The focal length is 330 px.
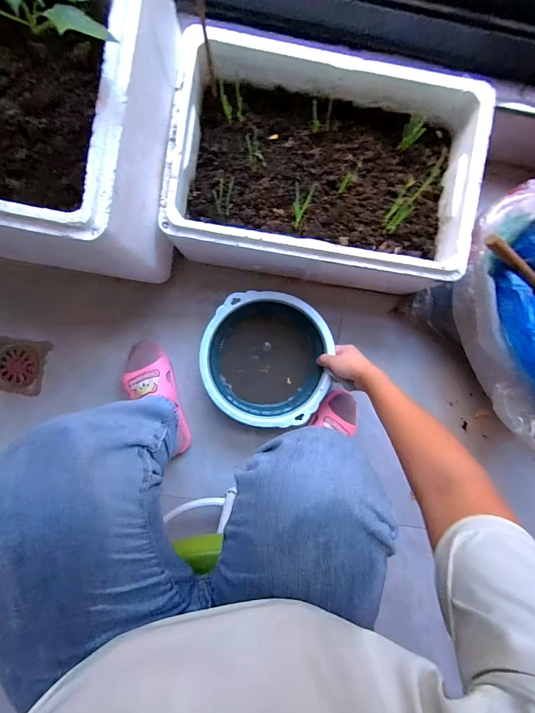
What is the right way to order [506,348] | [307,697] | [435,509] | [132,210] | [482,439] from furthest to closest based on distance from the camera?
[482,439] > [506,348] > [132,210] > [435,509] > [307,697]

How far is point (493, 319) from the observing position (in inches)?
19.38

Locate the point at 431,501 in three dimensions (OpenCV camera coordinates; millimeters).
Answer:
(171, 150, 339)

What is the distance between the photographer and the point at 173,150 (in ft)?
1.55

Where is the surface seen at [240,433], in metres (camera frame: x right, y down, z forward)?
(-0.055, 0.157, 0.666)

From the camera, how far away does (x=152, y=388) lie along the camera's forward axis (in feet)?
1.97

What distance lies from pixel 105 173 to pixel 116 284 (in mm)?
318

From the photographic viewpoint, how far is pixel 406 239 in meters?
0.54

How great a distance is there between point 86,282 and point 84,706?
0.62 m

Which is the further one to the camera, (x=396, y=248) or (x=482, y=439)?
(x=482, y=439)

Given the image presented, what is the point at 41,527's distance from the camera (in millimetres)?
219

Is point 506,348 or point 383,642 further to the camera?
point 506,348

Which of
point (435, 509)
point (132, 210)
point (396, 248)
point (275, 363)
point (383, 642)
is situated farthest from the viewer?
point (275, 363)

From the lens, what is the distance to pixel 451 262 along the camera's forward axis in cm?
49.6

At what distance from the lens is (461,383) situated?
0.67m

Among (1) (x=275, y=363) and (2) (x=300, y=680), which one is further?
(1) (x=275, y=363)

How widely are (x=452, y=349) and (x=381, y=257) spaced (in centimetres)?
26.2

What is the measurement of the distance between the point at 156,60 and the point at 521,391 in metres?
0.67

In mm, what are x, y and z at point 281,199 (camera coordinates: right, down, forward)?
(23, -259, 536)

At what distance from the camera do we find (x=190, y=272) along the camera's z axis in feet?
2.09

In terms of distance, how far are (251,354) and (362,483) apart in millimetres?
387

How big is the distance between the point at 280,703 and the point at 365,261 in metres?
0.49

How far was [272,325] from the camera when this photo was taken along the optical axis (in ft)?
2.01
